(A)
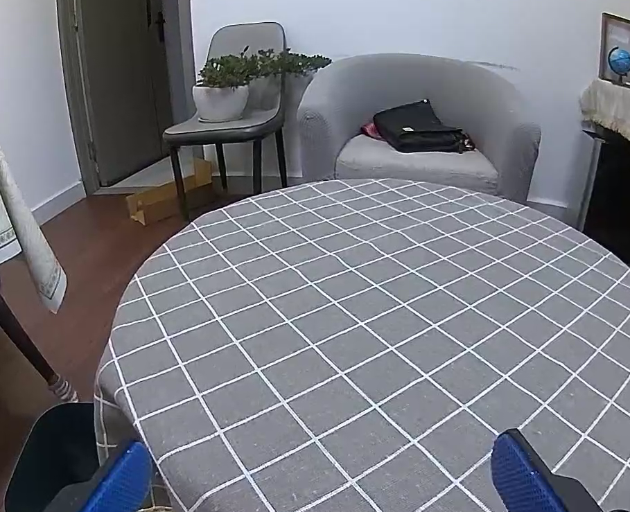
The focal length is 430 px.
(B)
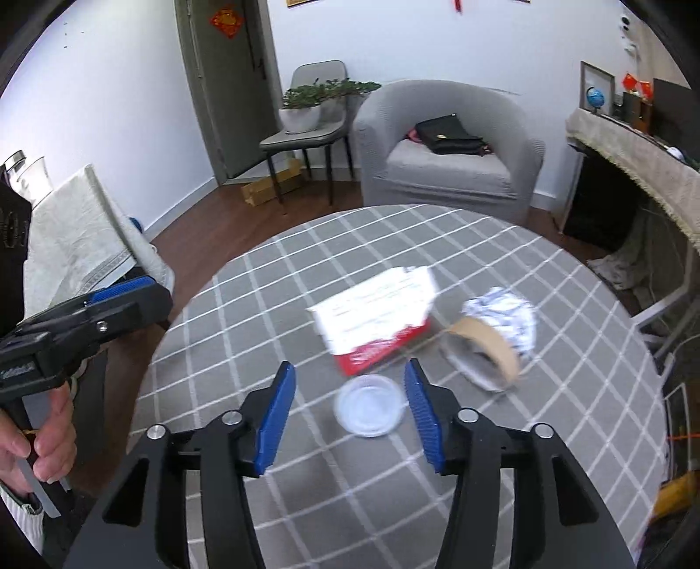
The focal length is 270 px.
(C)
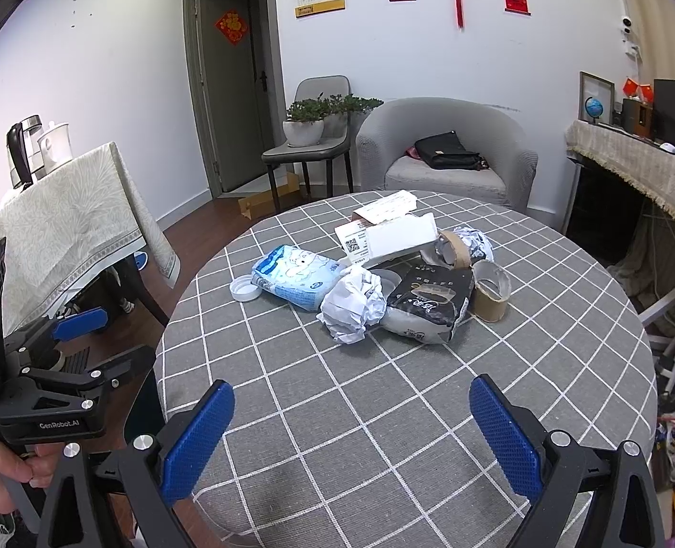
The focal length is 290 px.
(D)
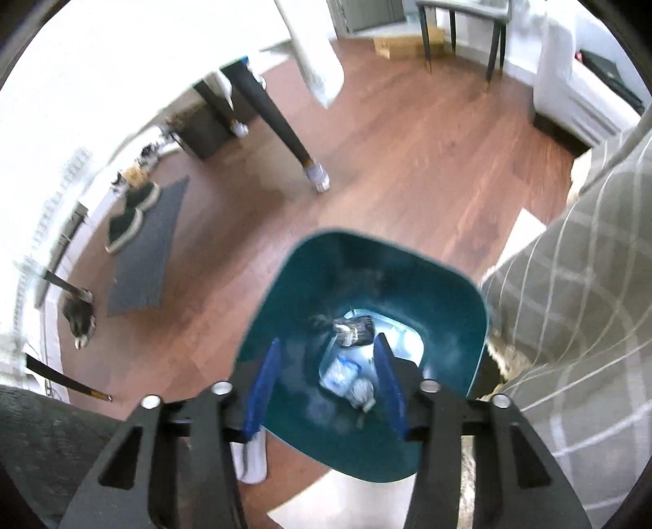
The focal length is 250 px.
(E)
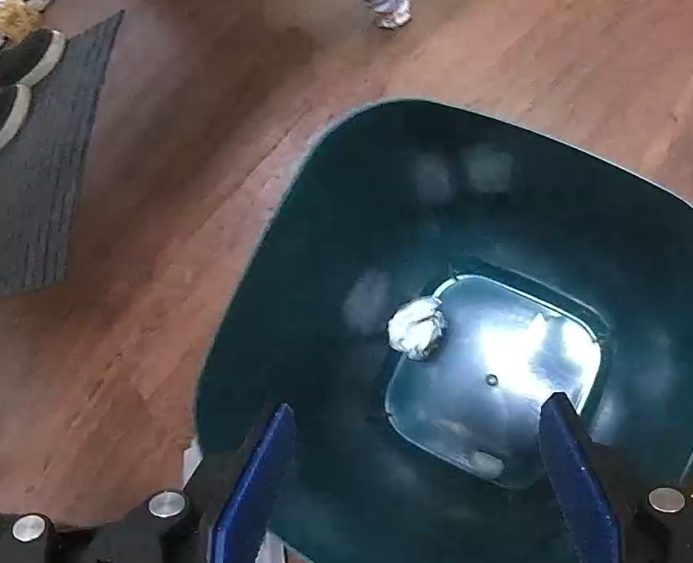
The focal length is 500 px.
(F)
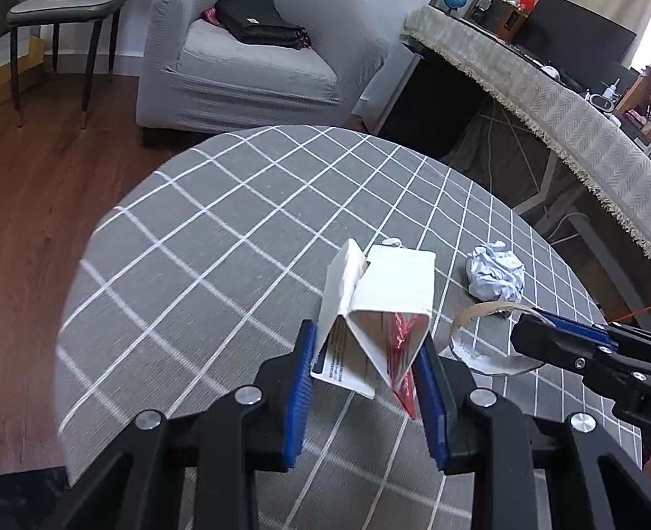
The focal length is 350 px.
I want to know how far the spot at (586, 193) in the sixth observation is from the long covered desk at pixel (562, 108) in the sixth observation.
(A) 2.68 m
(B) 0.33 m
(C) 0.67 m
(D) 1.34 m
B
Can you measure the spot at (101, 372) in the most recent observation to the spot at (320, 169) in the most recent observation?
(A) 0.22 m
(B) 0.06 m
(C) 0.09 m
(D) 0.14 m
A
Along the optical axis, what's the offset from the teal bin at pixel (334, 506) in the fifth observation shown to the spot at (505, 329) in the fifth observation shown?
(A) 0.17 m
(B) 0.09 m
A
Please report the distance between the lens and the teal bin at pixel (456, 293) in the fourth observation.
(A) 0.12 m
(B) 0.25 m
B
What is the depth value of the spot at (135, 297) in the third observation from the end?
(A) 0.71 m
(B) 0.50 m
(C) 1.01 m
A
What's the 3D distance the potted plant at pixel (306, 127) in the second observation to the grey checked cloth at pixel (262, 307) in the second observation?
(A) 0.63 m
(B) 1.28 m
B
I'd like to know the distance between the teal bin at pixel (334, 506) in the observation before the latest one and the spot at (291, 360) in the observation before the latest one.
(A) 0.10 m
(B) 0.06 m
A
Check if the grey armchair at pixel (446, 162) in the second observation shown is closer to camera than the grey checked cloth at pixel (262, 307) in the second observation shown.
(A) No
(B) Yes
A
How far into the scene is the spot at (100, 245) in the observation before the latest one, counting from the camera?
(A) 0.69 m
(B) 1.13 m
A
